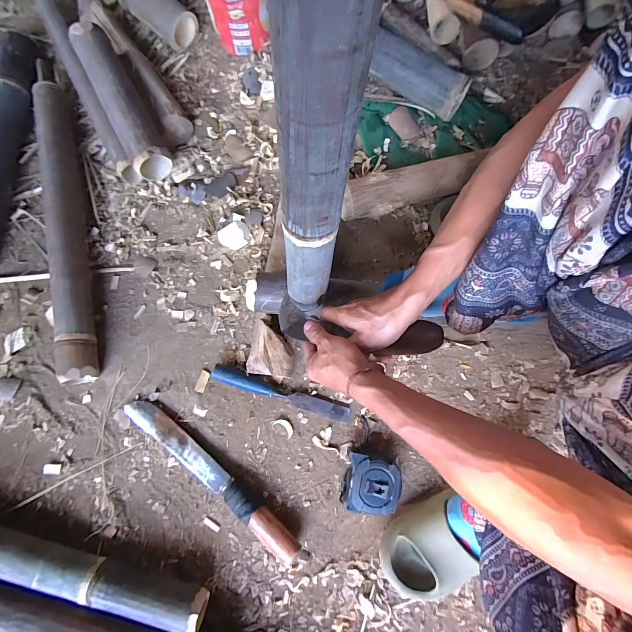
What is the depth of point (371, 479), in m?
0.475
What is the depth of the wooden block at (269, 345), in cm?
54.5
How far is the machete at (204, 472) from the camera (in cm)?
50.7
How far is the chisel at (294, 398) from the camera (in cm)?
53.7
